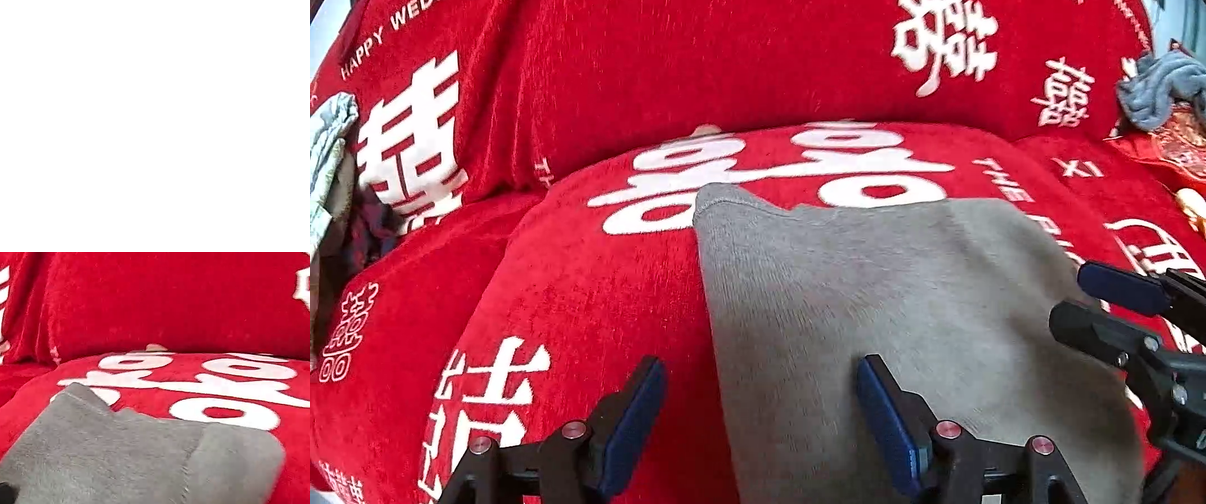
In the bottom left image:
Guess how far the surface at x=97, y=262 is from the lens. Answer in millimeters. Digits only.
495
how far away is the surface at x=253, y=468 from the camera in this shot
Answer in millimeters. Digits only.
171
Given the surface at x=309, y=340 and the surface at x=244, y=415, return the one closer to the camera.
surface at x=244, y=415
At what distance from the camera does the surface at x=268, y=271 appear? Answer in millimeters. Digits only.
383
Checking: how far is the surface at x=282, y=486 from my camera right now? Answer in millimeters. Digits only.
204
The surface at x=166, y=372 closer than 1000 mm to the lens? Yes or no?
Yes.
